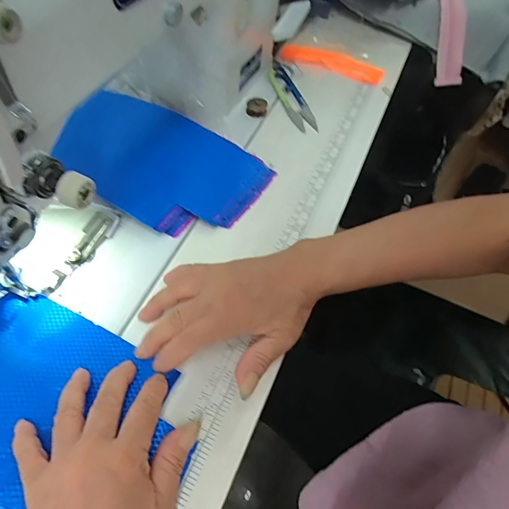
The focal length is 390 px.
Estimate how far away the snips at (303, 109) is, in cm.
47.8
